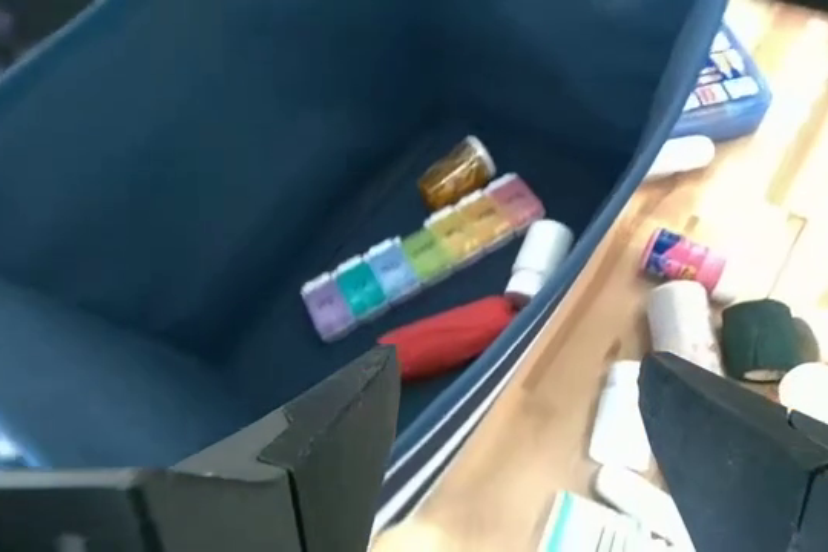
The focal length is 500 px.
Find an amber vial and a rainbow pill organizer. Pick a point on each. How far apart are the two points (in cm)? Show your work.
Amber vial: at (456, 170), depth ≈ 46.2 cm
Rainbow pill organizer: at (425, 253), depth ≈ 43.9 cm
Gap in the image plane ≈ 8.3 cm
Depth gap = 46.2 - 43.9 = 2.3 cm
Total distance = √(gap in the image plane² + depth gap²) = √(8.3² + 2.3²) = 8.6 cm
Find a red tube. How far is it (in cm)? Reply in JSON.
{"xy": [446, 333], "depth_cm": 39.1}
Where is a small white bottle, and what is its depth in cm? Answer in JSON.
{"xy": [538, 255], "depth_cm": 41.1}
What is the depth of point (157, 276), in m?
0.34
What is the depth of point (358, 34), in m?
0.40
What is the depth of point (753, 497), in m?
0.07
